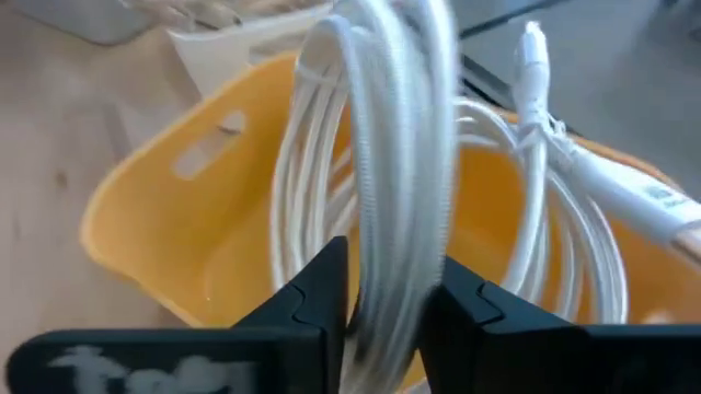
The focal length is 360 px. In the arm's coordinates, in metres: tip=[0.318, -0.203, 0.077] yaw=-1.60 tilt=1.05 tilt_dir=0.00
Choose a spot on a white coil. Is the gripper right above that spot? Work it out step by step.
White coil: pixel (401, 246)
Where the gripper would land: (383, 256)
Gap right in the image: about 0.001 m
Gap up in the image: about -0.017 m (measured in the arm's xy plane; from this camera angle, the point appears above the landing spot)
Image right, in the arm's axes = (cos(yaw), sin(yaw)) = (cos(-1.60), sin(-1.60)) = (-0.029, -1.000)
Image up, in the arm's axes = (-sin(yaw), cos(yaw)) = (1.000, -0.029)
Move = gap right * image right + gap up * image up = 0.001 * (-0.029, -1.000) + (-0.017) * (1.000, -0.029) = (-0.017, -0.001) m
Target = tip + move = (0.318, -0.203) + (-0.017, -0.001) = (0.301, -0.204) m
Distance to move = sqrt((-0.017)^2 + (-0.001)^2) = 0.017 m
Lined up (within 0.02 m)? 0.017 < 0.02, so yes
